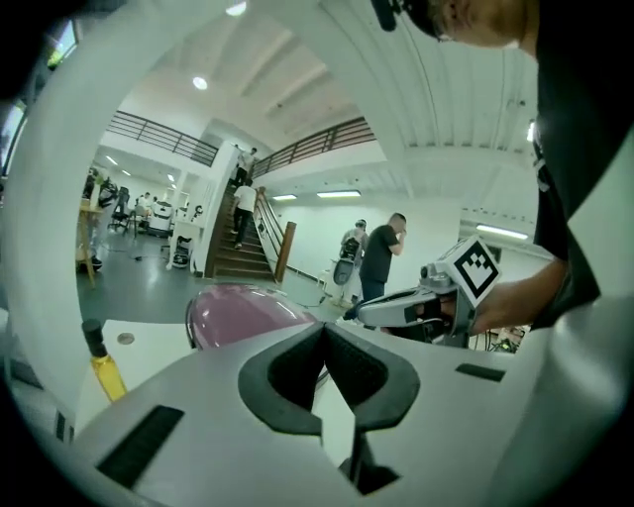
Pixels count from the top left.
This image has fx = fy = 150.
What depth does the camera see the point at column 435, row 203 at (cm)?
246.1 centimeters.
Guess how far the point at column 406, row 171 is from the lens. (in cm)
194.9 centimeters.
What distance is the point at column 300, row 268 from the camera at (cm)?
440.9 centimeters.
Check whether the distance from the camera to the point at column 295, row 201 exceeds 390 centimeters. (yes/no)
Yes.
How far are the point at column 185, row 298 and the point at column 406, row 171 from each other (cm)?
337.5 centimeters.
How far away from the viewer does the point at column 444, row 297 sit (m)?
0.146 meters.
